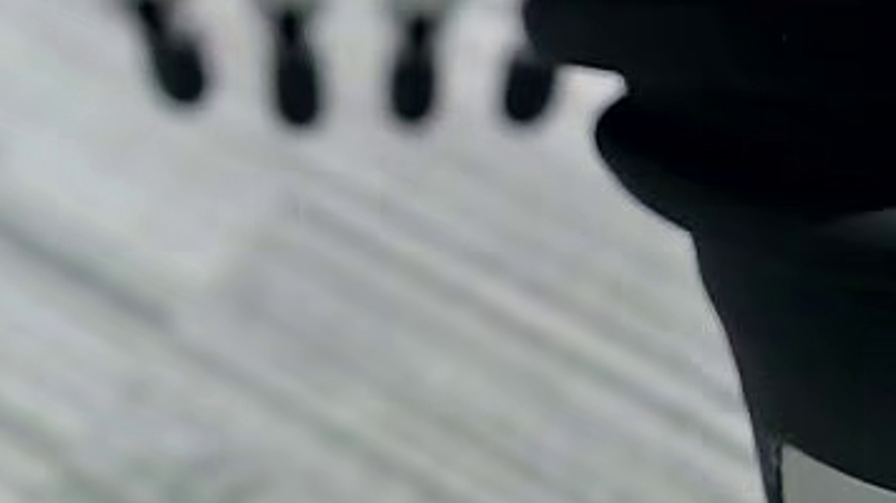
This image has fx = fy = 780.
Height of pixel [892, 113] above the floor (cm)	28
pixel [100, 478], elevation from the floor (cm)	0
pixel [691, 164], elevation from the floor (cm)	27
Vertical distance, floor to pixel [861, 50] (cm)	29
